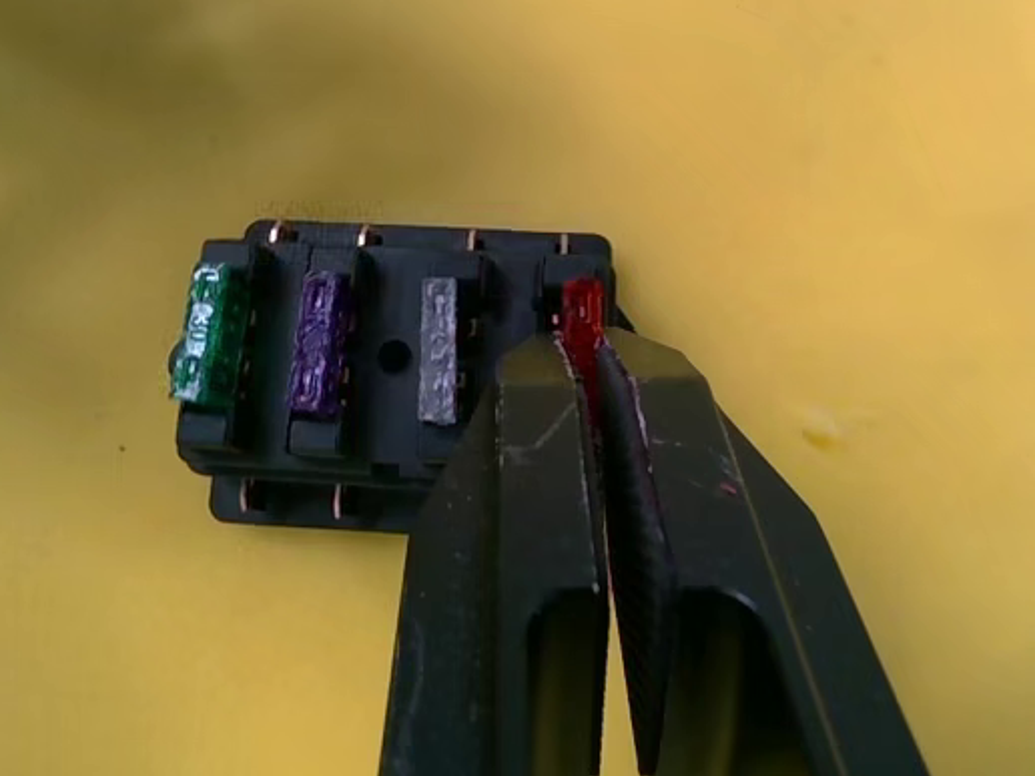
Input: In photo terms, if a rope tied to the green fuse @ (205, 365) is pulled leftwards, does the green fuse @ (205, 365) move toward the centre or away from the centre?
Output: Away from the centre.
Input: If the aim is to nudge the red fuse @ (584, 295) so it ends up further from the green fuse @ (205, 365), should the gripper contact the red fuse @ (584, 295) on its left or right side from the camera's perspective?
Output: Left.
